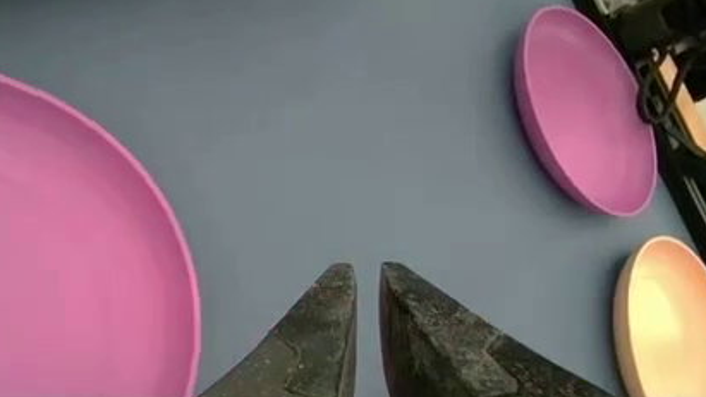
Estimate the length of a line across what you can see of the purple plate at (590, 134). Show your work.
Actual span ≈ 19.1 cm
Opposite edges: (549, 7), (616, 215)
Span in the image = √((616 - 549)² + (215 - 7)²) = 219 px
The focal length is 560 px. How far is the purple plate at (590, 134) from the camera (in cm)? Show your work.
Depth = focal length · actual span / span in the image = 560 · 19.1 / 219 = 48.8 cm
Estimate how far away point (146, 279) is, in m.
0.24
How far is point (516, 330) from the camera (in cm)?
38.0
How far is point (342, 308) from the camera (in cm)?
8.4
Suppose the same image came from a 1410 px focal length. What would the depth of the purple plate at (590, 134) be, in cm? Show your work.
Depth = focal length · actual span / span in the image = 1410 · 19.1 / 219 = 123.0 cm
